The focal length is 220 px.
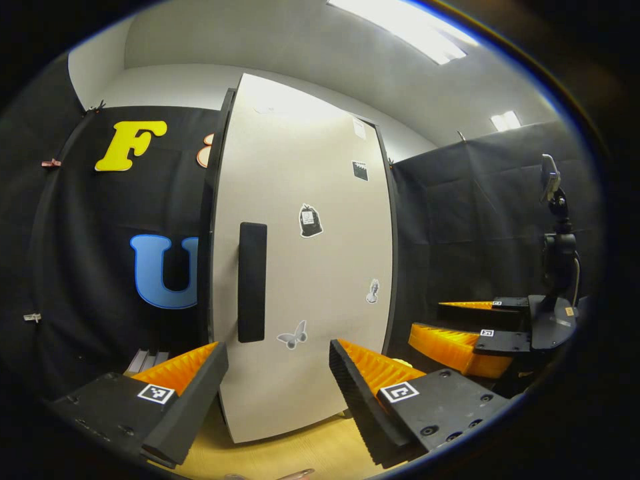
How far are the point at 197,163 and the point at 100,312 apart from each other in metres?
0.81

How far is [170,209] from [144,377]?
77.3 centimetres

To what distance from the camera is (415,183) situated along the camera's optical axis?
1.25m

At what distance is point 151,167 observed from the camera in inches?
24.05

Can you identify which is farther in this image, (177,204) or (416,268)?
(416,268)

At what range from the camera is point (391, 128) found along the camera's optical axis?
150.5 centimetres

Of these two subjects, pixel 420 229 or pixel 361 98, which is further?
pixel 361 98

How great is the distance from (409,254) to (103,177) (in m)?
1.57

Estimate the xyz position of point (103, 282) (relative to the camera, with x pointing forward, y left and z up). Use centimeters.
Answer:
(45.0, 75.8, -17.8)

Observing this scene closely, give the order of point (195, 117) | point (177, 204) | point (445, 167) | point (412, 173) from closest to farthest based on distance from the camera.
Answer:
1. point (177, 204)
2. point (195, 117)
3. point (445, 167)
4. point (412, 173)

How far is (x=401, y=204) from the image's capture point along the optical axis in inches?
49.95

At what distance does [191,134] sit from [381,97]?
4.853 ft

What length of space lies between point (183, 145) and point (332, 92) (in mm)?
1277

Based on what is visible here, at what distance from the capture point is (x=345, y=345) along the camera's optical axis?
0.447 ft

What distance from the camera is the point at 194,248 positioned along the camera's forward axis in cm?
66.7

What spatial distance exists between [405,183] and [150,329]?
161.7 cm

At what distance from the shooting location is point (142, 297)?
0.53 metres

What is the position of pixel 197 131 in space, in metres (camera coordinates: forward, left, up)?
(0.756, 0.544, 0.597)

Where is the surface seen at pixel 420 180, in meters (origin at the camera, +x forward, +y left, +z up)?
(1.231, -0.668, 0.427)

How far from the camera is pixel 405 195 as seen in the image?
4.183 ft

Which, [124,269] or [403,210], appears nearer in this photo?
[124,269]

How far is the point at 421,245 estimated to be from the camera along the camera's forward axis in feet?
3.80

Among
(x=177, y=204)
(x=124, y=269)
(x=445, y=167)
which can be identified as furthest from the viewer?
(x=445, y=167)
